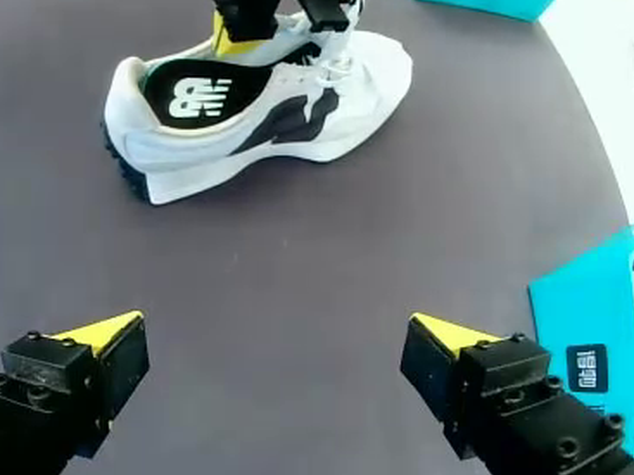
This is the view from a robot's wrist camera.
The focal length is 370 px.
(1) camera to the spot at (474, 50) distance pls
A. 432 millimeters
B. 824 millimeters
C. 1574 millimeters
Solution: A
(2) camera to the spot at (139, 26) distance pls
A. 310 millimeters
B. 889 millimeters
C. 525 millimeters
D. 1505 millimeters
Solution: A
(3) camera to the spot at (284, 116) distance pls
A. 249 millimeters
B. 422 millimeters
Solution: A
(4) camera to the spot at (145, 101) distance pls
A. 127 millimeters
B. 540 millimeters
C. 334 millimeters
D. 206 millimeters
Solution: D
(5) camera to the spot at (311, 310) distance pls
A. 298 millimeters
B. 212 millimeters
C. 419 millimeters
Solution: A
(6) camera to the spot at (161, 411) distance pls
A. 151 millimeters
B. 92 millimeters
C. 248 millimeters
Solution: C
